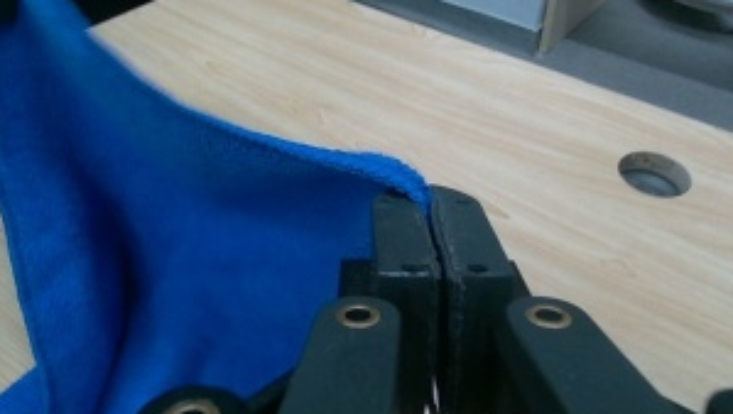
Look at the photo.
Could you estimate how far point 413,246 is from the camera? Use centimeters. Roughly 8.4 cm
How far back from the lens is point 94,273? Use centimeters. Roughly 25.9 cm
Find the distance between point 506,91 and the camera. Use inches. Roughly 18.1 in
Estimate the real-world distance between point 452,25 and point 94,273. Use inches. Roughly 63.4 in
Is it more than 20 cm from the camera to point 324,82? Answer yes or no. Yes
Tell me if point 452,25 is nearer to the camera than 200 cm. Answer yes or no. Yes
